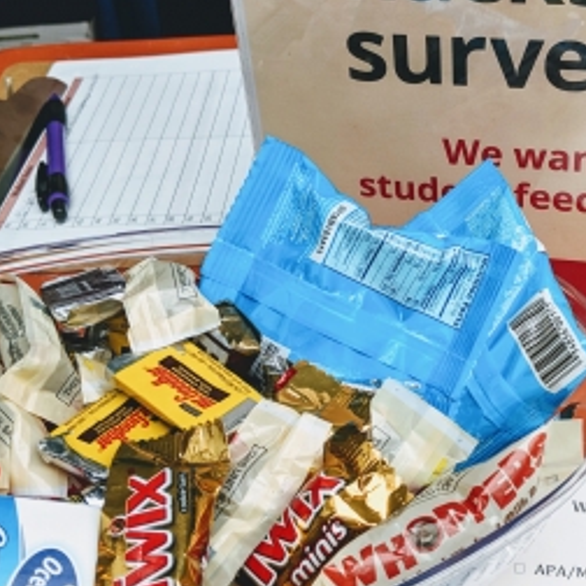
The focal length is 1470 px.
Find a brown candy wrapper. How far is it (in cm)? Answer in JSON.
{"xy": [156, 554], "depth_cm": 36.6}
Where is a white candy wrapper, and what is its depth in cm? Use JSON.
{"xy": [447, 517], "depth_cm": 38.3}
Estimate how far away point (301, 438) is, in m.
0.399
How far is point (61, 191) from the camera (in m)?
0.600
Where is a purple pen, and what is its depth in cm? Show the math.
Location: (54, 163)
Edge pixels: (54, 98), (56, 222)
Apparent size = sqrt((56 - 54)^2 + (222 - 98)^2) = 124 px
Actual size: about 5.1 cm
Depth = focal length * actual size / apparent size = 1470 * 5.1 / 124 = 60.5 cm
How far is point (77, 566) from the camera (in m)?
0.366
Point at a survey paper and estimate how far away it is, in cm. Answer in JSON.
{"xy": [131, 156], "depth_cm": 63.4}
